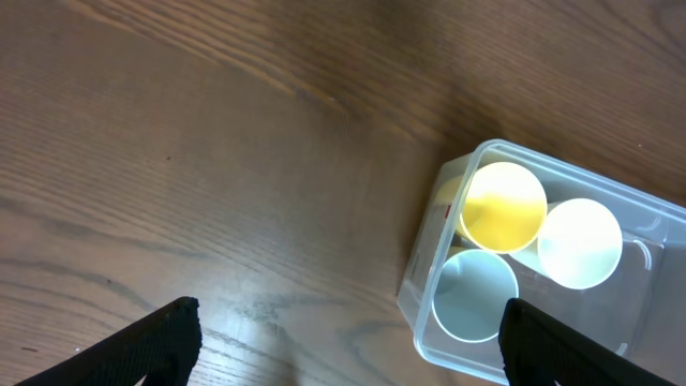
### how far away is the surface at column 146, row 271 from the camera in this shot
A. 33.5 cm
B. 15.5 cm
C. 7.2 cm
A

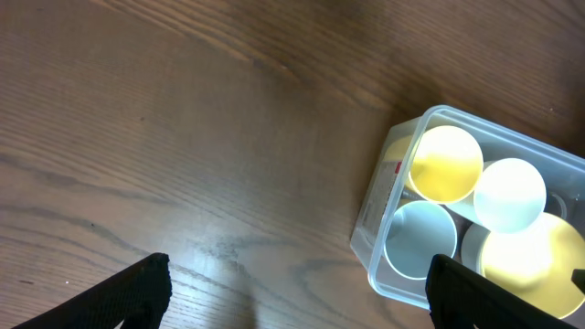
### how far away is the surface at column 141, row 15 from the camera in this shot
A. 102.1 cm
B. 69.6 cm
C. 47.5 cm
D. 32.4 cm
D

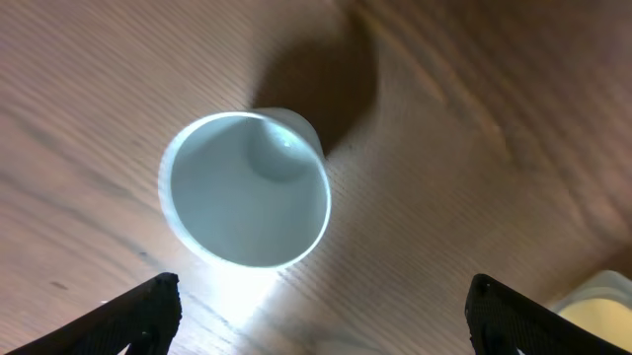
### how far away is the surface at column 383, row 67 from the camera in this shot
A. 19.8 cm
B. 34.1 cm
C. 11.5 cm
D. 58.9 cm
A

